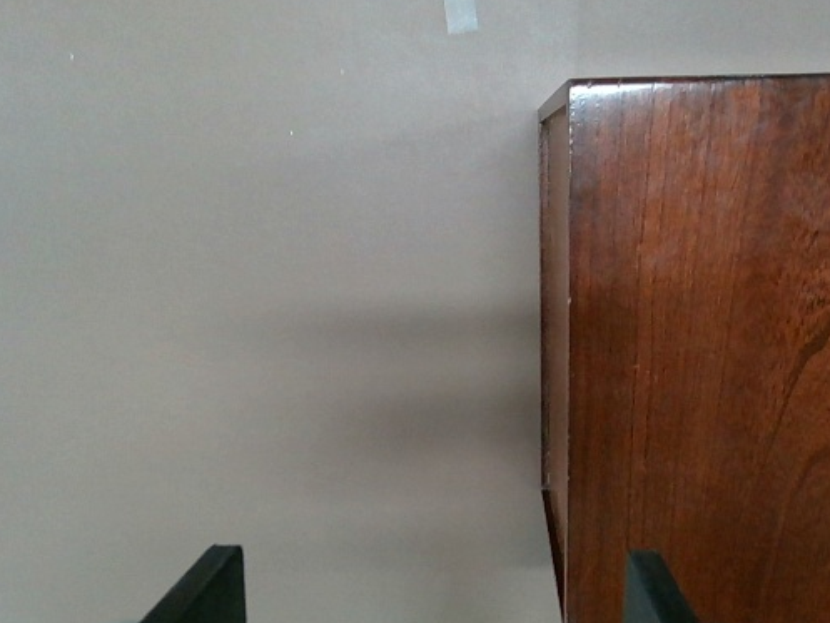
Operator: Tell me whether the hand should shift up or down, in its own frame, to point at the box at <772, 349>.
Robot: up
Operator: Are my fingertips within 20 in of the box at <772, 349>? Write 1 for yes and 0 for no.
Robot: 1
